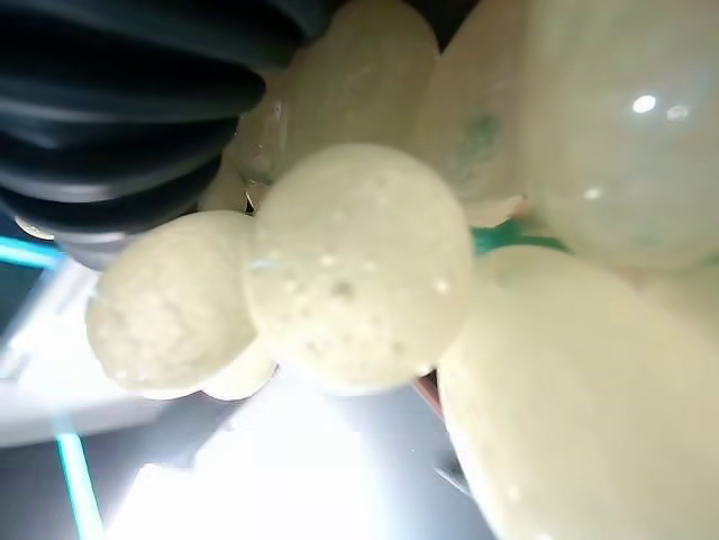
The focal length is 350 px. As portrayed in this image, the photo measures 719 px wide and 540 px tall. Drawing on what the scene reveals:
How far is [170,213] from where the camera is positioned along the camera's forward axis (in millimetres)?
63

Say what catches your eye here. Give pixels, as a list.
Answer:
- grapes [360,271]

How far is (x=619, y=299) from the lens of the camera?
0.053 m

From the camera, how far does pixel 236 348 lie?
0.064 m

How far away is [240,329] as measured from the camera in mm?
63

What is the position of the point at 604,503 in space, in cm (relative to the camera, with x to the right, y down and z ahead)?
(3.6, 3.0, 4.9)

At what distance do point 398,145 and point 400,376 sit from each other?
46 millimetres

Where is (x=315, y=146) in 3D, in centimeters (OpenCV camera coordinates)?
(-0.6, -2.9, 7.5)

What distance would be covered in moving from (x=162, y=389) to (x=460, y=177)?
0.067 metres

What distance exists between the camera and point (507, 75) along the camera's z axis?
2.38 inches

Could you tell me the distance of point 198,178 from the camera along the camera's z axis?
2.63 inches

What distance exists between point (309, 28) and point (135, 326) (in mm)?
58

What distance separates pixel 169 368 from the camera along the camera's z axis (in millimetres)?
62

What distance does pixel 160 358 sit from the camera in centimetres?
6.1
